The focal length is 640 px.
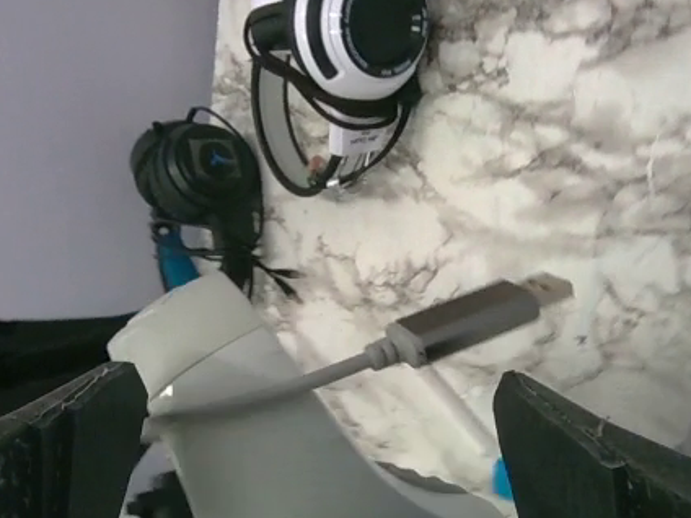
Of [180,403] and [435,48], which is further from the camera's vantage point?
[435,48]

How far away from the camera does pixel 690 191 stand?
31.2 cm

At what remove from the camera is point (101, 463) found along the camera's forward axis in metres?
0.130

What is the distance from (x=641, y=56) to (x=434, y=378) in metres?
0.237

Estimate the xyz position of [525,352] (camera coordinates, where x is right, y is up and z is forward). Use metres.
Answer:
(0.110, -0.057, 0.388)

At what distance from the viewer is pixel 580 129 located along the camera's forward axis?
0.360 metres

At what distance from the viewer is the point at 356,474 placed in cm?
14.2

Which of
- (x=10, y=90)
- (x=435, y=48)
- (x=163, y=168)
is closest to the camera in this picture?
(x=435, y=48)

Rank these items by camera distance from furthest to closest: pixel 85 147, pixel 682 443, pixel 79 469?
pixel 85 147 > pixel 682 443 > pixel 79 469

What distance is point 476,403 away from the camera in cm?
42.0

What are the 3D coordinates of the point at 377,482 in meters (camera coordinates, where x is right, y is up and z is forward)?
(0.007, -0.051, 0.141)

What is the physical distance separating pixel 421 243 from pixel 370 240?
5.7 cm

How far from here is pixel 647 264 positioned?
1.076 ft

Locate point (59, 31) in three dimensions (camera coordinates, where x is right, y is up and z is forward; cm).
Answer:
(-30.3, 24.0, 68.4)

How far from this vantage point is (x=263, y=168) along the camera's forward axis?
25.40 inches

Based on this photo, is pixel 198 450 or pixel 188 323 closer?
pixel 198 450

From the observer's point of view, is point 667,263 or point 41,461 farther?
point 667,263

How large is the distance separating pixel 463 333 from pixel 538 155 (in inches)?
8.26

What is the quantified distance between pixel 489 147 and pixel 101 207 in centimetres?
50.4

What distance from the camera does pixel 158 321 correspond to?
0.586ft

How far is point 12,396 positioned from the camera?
20.2 centimetres

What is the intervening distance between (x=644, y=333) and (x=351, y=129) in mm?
227

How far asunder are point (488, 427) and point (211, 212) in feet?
1.093
